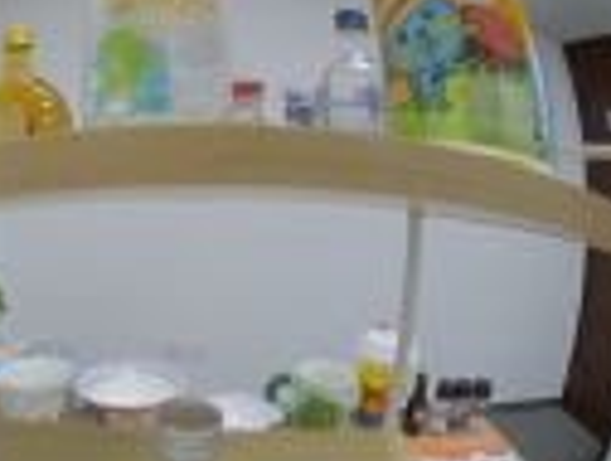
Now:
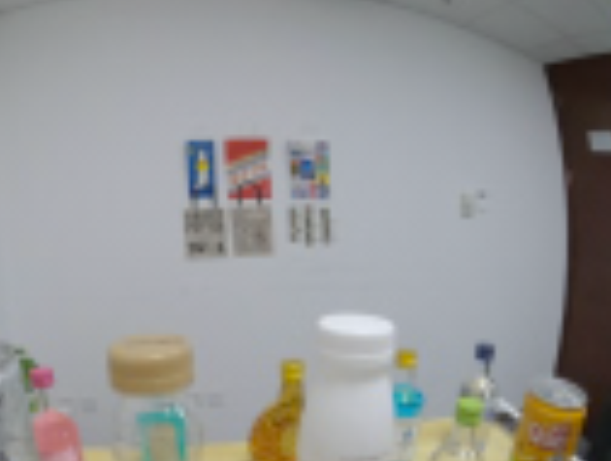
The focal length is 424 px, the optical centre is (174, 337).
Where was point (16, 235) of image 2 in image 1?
hidden
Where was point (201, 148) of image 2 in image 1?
hidden
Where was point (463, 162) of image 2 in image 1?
hidden
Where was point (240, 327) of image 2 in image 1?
[225, 275]
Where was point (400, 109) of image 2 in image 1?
hidden
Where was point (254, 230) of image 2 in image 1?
hidden
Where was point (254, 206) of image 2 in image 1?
hidden
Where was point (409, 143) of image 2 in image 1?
hidden
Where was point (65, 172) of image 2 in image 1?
hidden
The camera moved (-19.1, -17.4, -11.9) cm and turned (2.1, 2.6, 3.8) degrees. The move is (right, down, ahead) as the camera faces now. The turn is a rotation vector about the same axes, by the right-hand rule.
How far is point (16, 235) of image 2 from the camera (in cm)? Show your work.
In image 1: hidden, so can't triangulate
Depth ≈ 196.7 cm
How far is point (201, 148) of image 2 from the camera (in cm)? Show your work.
In image 1: hidden, so can't triangulate
Depth ≈ 183.7 cm
